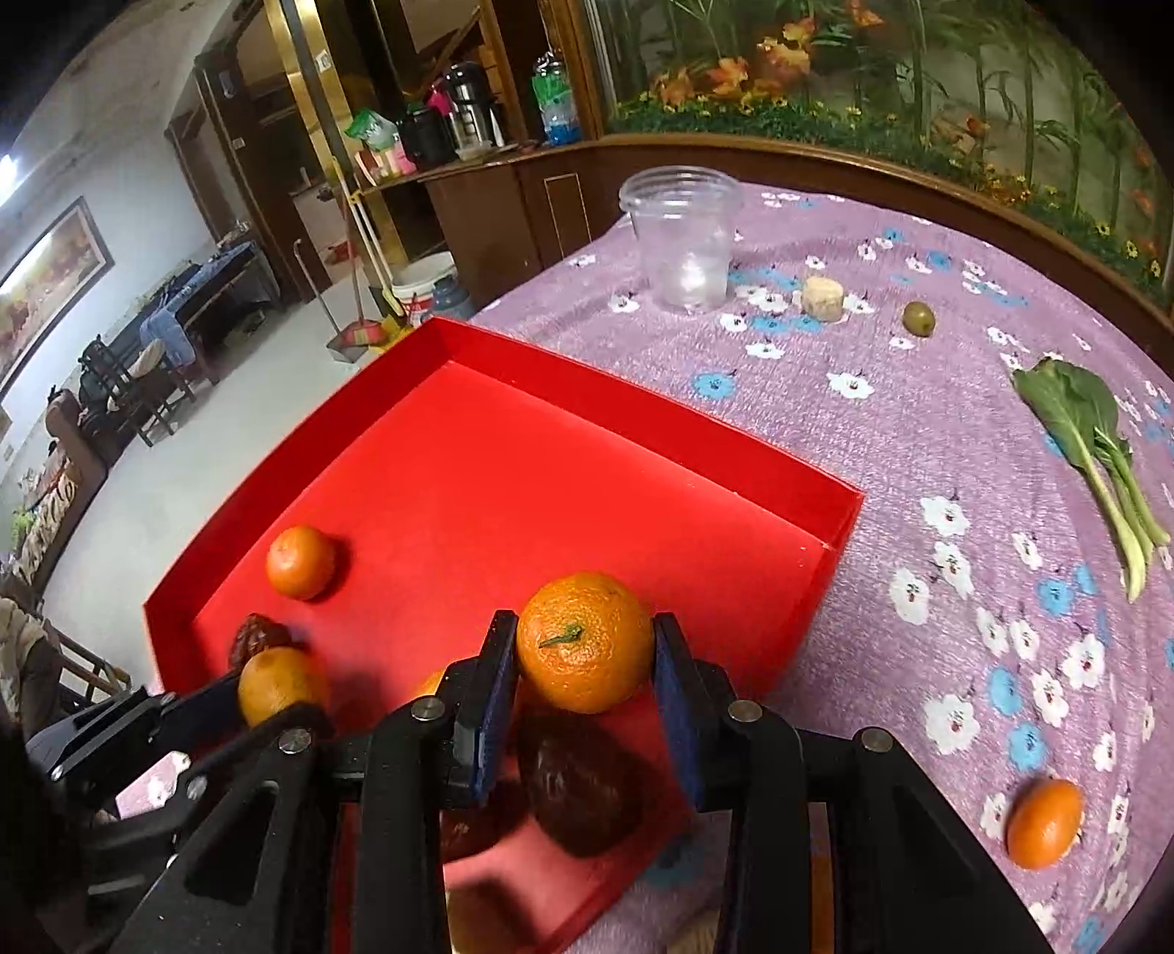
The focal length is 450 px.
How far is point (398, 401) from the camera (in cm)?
23.9
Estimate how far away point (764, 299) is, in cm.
25.9
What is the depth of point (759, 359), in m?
0.229
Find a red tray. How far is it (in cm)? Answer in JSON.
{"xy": [478, 468], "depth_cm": 20.3}
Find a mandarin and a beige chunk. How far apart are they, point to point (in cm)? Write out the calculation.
Mandarin: pixel (585, 630), depth: about 10.1 cm
Beige chunk: pixel (821, 293), depth: about 23.3 cm
Difference across the image: about 22.3 cm
Depth difference = 23.3 - 10.1 = 13.2 cm
Straight-line distance = sqrt(difference across the image^2 + depth difference^2) = sqrt(22.3^2 + 13.2^2) = 25.9 cm
